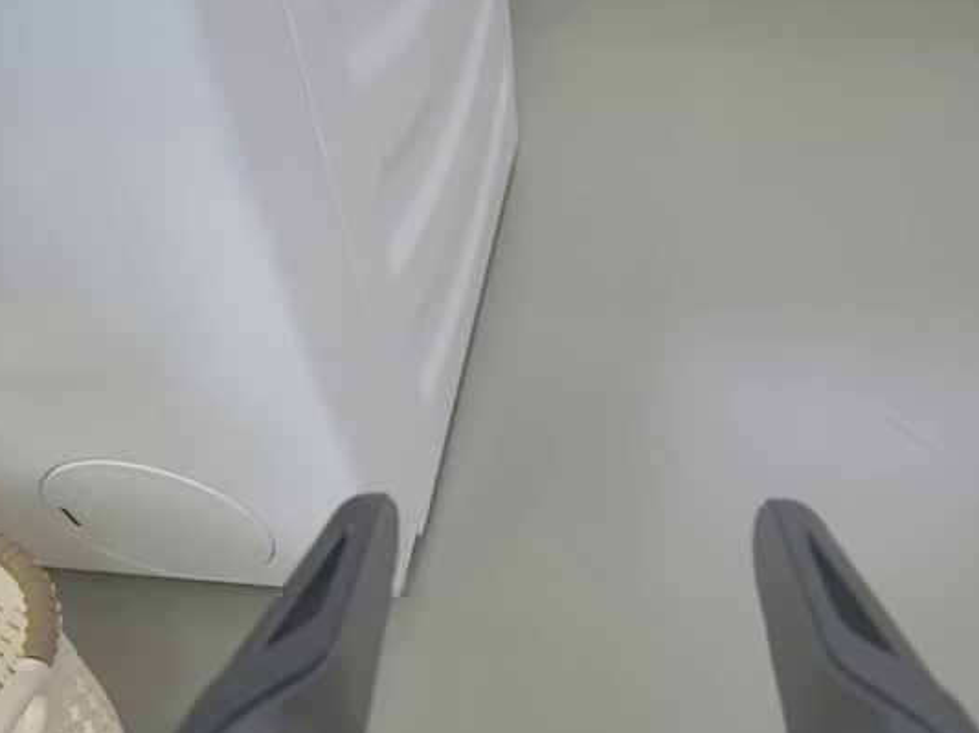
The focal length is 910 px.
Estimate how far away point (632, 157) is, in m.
0.693
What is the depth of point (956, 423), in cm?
51.1
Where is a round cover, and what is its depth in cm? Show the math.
Position in the image: (151, 518)
Edges: (43, 482), (270, 558)
Apparent size = √((270 - 43)² + (558 - 482)²) = 239 px
Actual size ≈ 10.3 cm
Distance = focal length × actual size / apparent size = 910 × 10.3 / 239 = 39.2 cm
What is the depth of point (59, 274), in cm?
28.9
